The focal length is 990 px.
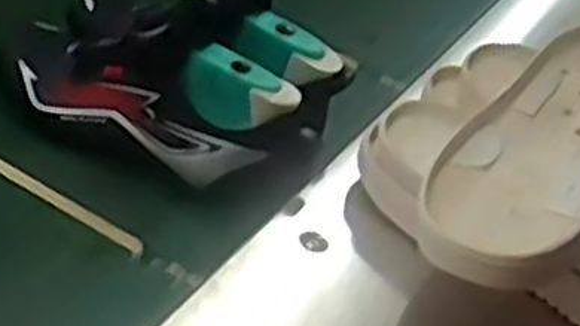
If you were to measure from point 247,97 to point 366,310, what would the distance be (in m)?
0.156

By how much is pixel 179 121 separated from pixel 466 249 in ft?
0.767

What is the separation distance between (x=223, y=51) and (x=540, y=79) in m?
0.206

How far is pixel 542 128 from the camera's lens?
624 mm

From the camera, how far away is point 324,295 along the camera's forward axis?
0.594 m

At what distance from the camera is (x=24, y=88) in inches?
27.14

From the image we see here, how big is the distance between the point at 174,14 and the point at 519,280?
0.291 metres

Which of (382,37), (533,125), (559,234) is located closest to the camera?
(559,234)

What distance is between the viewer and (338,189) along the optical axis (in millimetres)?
686

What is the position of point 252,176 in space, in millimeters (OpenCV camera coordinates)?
(-26, 9, 668)

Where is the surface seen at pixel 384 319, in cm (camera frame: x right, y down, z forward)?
(5.7, 9.5, 60.5)

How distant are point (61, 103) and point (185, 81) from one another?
0.092m

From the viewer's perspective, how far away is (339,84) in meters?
0.675

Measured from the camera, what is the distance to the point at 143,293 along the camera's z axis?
1.973 ft

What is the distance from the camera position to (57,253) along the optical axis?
60.7cm

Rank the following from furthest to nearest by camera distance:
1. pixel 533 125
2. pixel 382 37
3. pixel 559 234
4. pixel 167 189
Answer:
pixel 382 37 → pixel 167 189 → pixel 533 125 → pixel 559 234

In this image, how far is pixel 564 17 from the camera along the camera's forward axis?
154.0 cm

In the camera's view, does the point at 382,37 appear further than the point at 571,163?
Yes

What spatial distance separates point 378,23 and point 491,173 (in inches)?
25.92

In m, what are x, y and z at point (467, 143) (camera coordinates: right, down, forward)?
(0.108, -0.012, 0.610)

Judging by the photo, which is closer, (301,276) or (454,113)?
(301,276)

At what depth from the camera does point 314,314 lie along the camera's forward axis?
1.905ft
